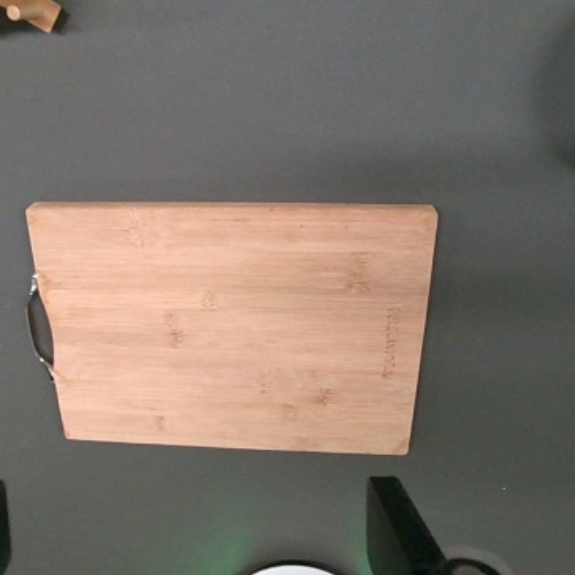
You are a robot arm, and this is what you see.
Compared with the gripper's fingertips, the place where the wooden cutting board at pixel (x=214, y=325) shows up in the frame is higher.
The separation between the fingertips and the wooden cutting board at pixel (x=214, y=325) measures 37.0 centimeters.
